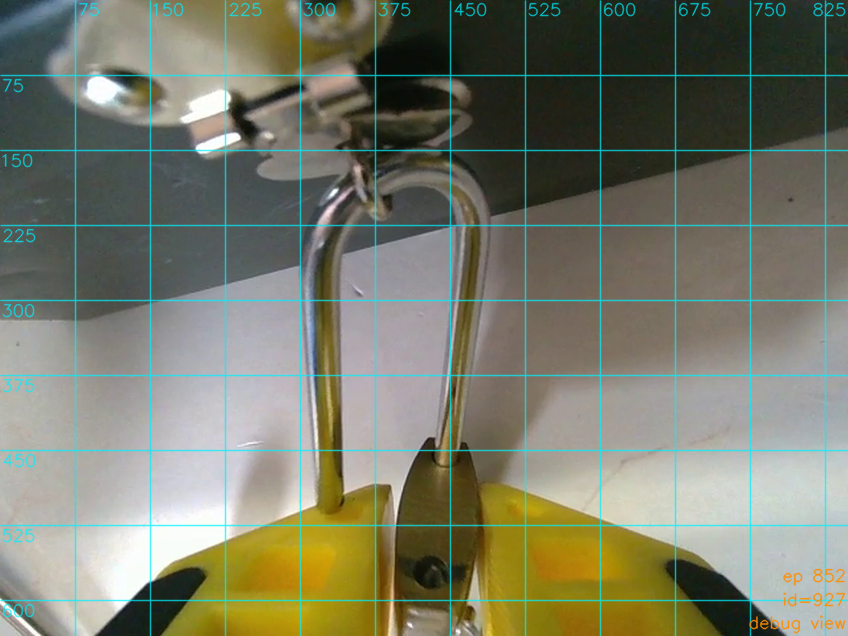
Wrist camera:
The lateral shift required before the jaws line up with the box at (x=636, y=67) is 19 mm to the right.
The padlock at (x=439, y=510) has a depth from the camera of 85 mm.
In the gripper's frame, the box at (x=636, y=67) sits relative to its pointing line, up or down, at 72 mm up.
